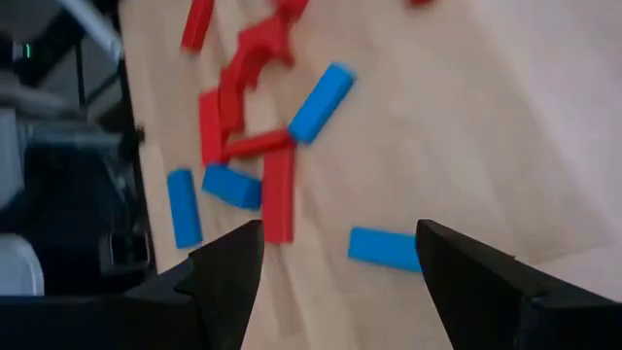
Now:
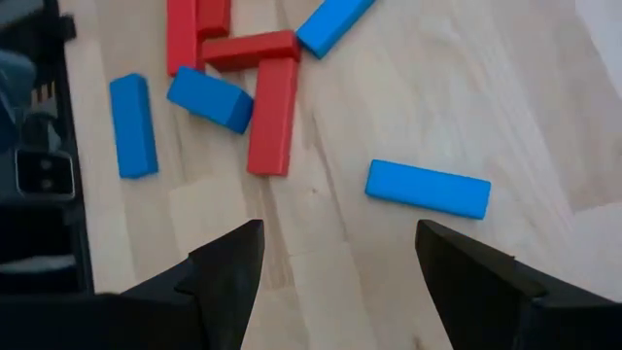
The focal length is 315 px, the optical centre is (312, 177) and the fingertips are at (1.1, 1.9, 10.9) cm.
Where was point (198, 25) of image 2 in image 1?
[221, 128]
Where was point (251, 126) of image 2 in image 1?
[262, 204]
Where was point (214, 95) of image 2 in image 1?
[232, 184]
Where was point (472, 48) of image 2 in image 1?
[427, 124]
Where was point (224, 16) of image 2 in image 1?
[238, 119]
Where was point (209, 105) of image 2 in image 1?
[229, 193]
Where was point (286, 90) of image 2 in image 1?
[284, 174]
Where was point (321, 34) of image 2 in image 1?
[307, 125]
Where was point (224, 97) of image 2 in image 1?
[239, 185]
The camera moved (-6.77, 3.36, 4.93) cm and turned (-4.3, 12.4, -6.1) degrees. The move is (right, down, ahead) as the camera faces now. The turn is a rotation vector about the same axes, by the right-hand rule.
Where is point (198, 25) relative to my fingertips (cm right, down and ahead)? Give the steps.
In image 1: (221, 128)
Lens distortion: small
Corrected for the turn = (221, 128) rotated by (4.3, -12.4, 6.1) degrees = (147, 83)
Shift in y = 83 - 25 = 58 px
Pixels from centre = 83 - 177 = -94 px
Depth = (focal length * move down - pixels from centre * move ahead) / shift = (315 * 3.36 - (-94) * 4.93) / 58 = (1058.4 - (-463.42)) / 58 = 1521.82 / 58 = 26.2 cm
Right of the camera ~ -9.6 cm
Down from the camera ~ -12.8 cm
From the fingertips = (right, down, depth) - fingertips = (-9.6, -12.8, 26.2) - (1.1, 1.9, 10.9) = (-10.7, -14.7, 15.3) cm
Between the fingers? no
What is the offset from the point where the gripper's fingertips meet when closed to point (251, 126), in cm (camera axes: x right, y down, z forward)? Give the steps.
In image 1: (262, 204)
Lens distortion: small
Corrected for the turn = (262, 204) rotated by (4.3, -12.4, 6.1) degrees = (187, 172)
Shift in x = 187 - 251 = -64 px
Pixels from centre = 187 - 312 = -125 px
Depth = (focal length * move right - pixels from centre * move ahead) / shift = (315 * (-6.77) - (-125) * 4.93) / (-64) = (-2132.55 - (-616.25)) / (-64) = -1516.3 / (-64) = 23.7 cm
Right of the camera = (x - centre x) * depth / focal length = (251 - 312) * 23.7 / 315 = -4.6 cm
Down from the camera = (y - centre y) * depth / focal length = (126 - 177) * 23.7 / 315 = -3.8 cm
From the fingertips = (right, down, depth) - fingertips = (-4.6, -3.8, 23.7) - (1.1, 1.9, 10.9) = (-5.7, -5.7, 12.8) cm
Between the fingers? no
